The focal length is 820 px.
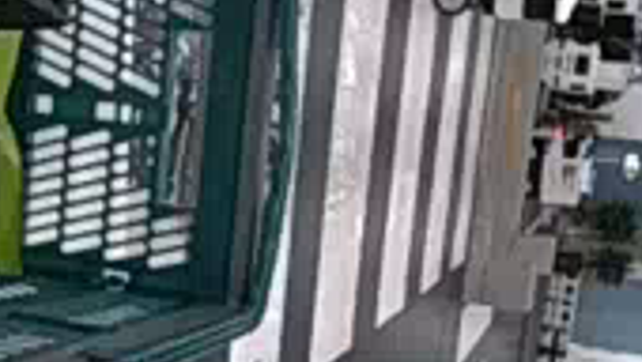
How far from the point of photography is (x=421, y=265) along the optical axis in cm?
492.6

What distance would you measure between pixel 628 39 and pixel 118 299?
929.2cm

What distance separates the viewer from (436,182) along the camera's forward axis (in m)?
4.99

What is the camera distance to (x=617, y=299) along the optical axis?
45.053ft

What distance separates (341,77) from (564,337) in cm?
1172.6

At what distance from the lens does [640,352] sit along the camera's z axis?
1354.2cm

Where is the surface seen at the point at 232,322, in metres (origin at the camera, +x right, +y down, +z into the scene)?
(-0.040, 0.066, 0.379)

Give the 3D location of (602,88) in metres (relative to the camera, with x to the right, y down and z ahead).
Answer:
(3.284, -1.069, 9.478)

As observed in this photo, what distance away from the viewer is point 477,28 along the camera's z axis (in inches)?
220.69

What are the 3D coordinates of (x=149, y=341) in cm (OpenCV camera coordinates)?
(-6.9, 6.5, 33.1)

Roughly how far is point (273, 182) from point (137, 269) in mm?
88

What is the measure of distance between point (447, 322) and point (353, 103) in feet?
10.28

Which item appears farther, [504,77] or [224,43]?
[504,77]

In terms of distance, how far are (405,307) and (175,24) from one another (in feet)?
14.49

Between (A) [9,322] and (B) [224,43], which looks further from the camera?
(B) [224,43]

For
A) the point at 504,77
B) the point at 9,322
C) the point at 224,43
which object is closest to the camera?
the point at 9,322

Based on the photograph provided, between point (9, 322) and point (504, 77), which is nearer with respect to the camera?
point (9, 322)

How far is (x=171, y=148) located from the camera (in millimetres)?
426

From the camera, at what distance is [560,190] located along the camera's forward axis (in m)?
8.90

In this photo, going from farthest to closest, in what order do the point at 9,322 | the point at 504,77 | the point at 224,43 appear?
the point at 504,77, the point at 224,43, the point at 9,322

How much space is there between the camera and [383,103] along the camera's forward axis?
12.285 feet

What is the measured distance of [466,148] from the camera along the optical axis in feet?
19.06
